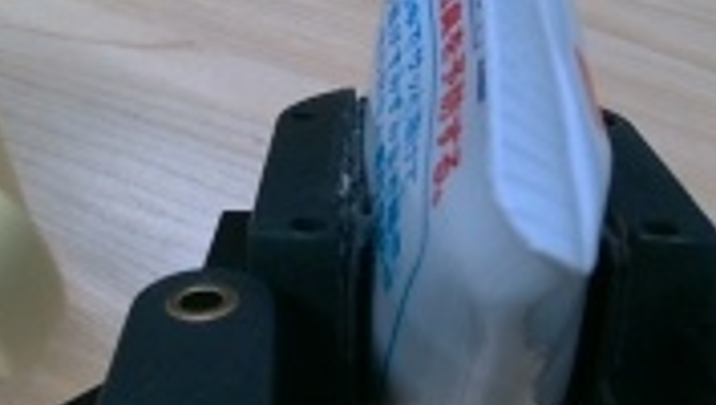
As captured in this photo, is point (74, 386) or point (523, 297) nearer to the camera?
point (523, 297)

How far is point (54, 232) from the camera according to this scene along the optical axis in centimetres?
23.0

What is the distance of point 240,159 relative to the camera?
0.792ft

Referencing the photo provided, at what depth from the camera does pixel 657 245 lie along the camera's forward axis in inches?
2.93

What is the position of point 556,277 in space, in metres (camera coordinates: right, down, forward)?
(0.016, 0.006, 0.069)

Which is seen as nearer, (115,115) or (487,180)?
(487,180)

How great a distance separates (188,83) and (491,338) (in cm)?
19.8

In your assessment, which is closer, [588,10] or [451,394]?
[451,394]

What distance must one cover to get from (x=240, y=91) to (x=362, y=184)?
169 mm

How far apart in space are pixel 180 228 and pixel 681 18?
0.537 ft

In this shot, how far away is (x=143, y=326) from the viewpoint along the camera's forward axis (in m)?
0.071

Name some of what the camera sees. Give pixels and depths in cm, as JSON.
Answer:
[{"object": "white tube", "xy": [479, 139], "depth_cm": 7.2}]

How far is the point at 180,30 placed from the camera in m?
0.266

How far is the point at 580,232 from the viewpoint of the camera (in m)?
0.069

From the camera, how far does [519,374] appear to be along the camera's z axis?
76mm

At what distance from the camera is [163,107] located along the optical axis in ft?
0.824

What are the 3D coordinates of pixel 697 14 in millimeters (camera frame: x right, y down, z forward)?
(106, -59, 267)
